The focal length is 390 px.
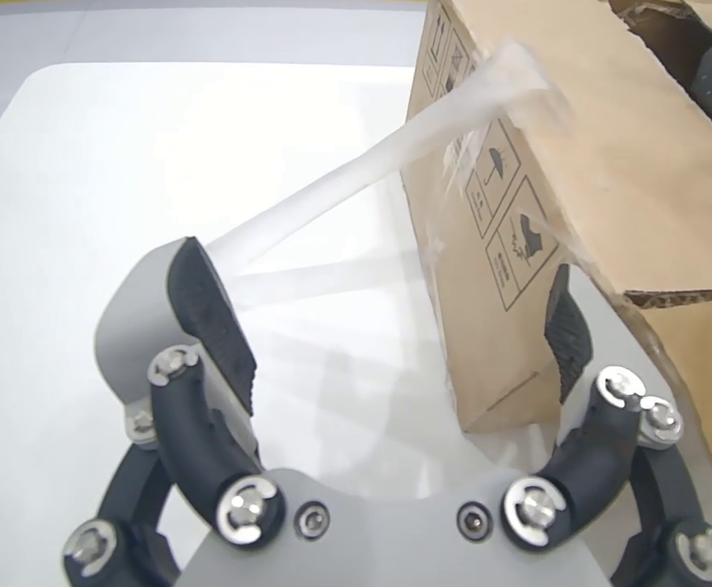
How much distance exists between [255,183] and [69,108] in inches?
7.98

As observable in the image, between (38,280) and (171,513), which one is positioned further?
(38,280)

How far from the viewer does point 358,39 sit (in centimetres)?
165.1

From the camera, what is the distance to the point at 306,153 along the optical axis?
1.160 ft

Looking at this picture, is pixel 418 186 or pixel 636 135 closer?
pixel 636 135

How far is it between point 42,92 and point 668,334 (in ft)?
1.70

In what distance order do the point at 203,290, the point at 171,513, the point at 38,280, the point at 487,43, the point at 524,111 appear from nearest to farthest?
1. the point at 203,290
2. the point at 524,111
3. the point at 487,43
4. the point at 171,513
5. the point at 38,280

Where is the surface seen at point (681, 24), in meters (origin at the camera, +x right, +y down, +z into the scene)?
(0.239, -0.197, 0.231)

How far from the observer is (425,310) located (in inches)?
10.97

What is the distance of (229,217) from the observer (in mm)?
311

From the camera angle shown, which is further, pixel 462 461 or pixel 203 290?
pixel 462 461

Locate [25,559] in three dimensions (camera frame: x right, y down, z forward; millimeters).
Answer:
(-159, 128, 199)

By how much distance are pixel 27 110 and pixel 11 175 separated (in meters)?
0.09

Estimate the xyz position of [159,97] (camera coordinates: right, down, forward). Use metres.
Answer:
(-0.196, -0.194, 0.376)

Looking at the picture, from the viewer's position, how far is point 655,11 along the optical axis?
226mm

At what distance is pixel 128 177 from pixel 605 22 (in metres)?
0.37

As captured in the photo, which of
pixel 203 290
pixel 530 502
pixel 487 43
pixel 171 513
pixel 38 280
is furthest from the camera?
pixel 38 280

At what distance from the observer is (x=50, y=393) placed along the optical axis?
240 millimetres

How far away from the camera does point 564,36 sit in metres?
0.18

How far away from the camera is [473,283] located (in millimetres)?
196

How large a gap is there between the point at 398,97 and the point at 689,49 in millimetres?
268

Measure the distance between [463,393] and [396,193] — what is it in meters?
0.18

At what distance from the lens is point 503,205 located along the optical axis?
0.16m
